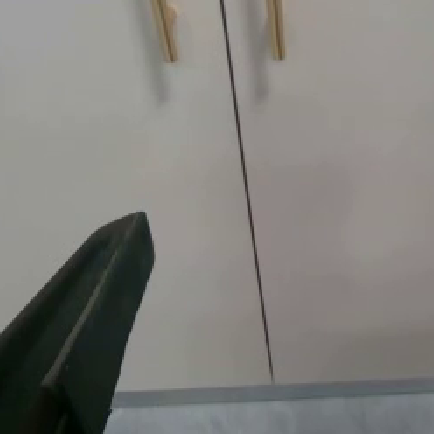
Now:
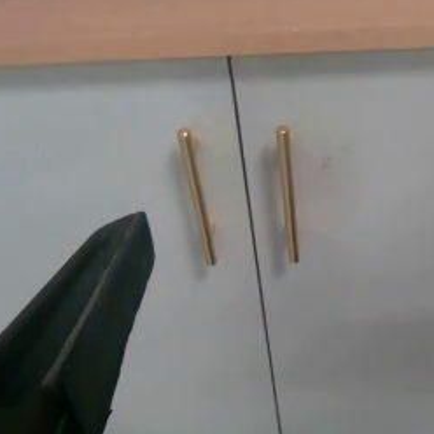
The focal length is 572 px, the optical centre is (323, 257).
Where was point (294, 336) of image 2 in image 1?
[282, 196]
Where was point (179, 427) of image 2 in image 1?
[148, 332]
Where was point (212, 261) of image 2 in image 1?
[172, 58]
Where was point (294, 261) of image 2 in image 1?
[278, 60]
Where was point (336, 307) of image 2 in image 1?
[333, 150]
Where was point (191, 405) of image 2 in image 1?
[160, 299]
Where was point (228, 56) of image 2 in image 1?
out of view
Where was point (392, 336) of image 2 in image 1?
[402, 199]
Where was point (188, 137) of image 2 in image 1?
out of view
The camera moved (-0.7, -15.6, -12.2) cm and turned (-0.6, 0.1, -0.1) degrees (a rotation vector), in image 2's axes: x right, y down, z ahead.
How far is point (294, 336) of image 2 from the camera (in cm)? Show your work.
In image 1: (282, 196)
Lens distortion: small
With the camera's turn undone = (282, 196) rotated by (0.6, -0.1, 0.1) degrees = (281, 190)
Parallax in y = 190 - 336 = -146 px
Pixels from centre = 190 - 257 = -67 px
Depth = (focal length * move down - pixels from centre * move ahead) / parallax = (572 * (-15.6) - (-67) * (-12.2)) / (-146) = (-8923.2 - 817.4) / (-146) = -9740.6 / (-146) = 66.7 cm
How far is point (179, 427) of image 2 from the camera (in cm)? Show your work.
In image 1: (148, 332)
Lens distortion: small
With the camera's turn undone = (148, 332) rotated by (0.6, -0.1, 0.1) degrees = (147, 326)
Parallax in y = 326 - 427 = -101 px
Pixels from centre = 326 - 257 = 69 px
Depth = (focal length * move down - pixels from centre * move ahead) / parallax = (572 * (-15.6) - 69 * (-12.2)) / (-101) = (-8923.2 - (-841.8)) / (-101) = -8081.4 / (-101) = 80.0 cm
